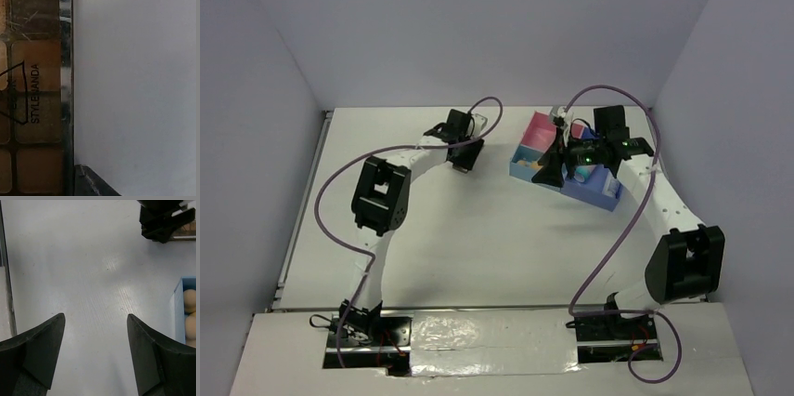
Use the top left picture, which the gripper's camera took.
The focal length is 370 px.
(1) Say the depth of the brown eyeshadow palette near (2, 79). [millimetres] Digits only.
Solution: 135
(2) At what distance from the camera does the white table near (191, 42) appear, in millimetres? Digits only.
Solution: 148
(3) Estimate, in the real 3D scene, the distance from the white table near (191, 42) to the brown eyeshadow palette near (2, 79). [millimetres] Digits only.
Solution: 72
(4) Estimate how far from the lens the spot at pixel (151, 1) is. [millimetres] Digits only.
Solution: 144
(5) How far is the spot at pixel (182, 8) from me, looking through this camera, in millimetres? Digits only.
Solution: 146
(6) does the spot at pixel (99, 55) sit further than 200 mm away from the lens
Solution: no
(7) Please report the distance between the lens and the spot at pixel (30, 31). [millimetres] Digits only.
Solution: 134
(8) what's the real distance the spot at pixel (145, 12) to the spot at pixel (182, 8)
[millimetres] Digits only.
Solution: 13
